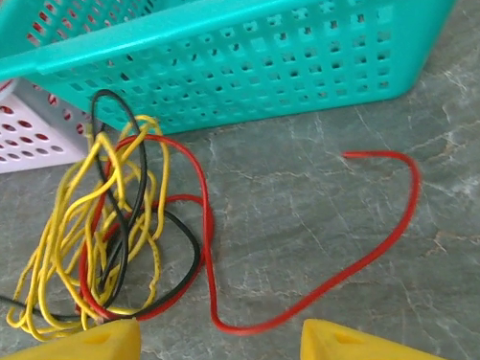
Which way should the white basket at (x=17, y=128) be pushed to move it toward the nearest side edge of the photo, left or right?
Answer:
left
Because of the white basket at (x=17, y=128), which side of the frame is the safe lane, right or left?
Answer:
right
